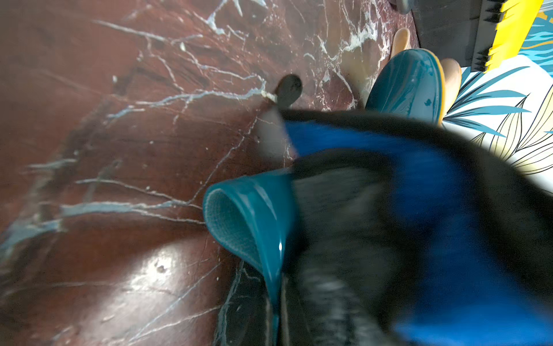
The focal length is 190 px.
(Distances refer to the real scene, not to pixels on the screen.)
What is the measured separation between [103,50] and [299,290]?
0.390ft

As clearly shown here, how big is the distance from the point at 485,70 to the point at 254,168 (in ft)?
2.364

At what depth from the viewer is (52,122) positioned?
0.069 meters

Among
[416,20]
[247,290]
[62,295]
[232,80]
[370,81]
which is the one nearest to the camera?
[62,295]

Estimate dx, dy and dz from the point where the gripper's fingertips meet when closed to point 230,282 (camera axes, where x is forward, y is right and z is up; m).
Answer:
(0.042, -0.032, -0.023)

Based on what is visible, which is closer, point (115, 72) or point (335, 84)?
point (115, 72)

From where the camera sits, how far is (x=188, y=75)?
100mm

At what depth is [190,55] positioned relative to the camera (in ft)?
0.325

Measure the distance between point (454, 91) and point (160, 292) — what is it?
0.641 metres

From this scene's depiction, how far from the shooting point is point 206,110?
10.9cm

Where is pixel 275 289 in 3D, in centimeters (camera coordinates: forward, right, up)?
(7.8, 0.0, -4.4)

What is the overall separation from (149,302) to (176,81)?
0.348 feet

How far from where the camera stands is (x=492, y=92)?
0.567m

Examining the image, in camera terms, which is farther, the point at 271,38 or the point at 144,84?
the point at 271,38

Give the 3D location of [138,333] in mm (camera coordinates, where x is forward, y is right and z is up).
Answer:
(98, -69, -76)

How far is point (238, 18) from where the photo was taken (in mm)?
116

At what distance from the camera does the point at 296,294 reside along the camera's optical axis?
0.259ft

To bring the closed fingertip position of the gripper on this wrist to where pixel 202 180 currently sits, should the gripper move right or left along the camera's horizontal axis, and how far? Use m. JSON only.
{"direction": "left", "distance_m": 0.043}

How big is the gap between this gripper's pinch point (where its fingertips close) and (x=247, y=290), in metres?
0.070

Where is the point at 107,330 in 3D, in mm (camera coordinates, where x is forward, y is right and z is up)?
(88, -77, -68)

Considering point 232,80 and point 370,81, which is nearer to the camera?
point 232,80

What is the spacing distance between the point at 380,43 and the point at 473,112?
54.6 cm

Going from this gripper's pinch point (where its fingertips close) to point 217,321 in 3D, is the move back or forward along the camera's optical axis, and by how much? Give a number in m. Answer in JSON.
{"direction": "forward", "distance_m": 0.038}

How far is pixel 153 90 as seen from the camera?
90 mm

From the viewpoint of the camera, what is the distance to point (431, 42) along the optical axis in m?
0.468

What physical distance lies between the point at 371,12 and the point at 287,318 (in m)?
0.333

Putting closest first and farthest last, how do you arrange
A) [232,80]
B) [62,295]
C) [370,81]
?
[62,295] < [232,80] < [370,81]
